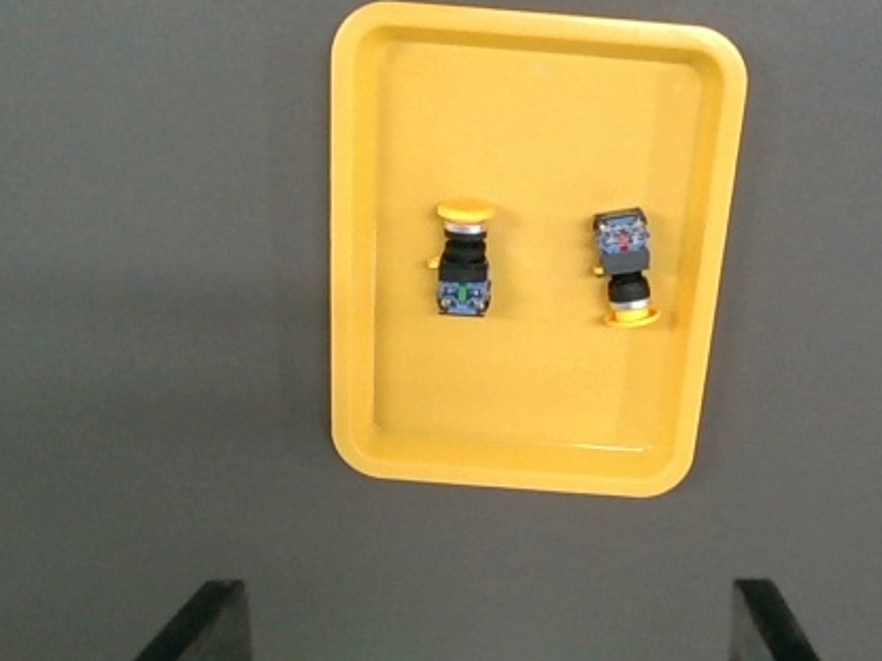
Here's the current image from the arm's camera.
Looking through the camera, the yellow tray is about 55.8 cm away.
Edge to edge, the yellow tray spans 26.2 cm.
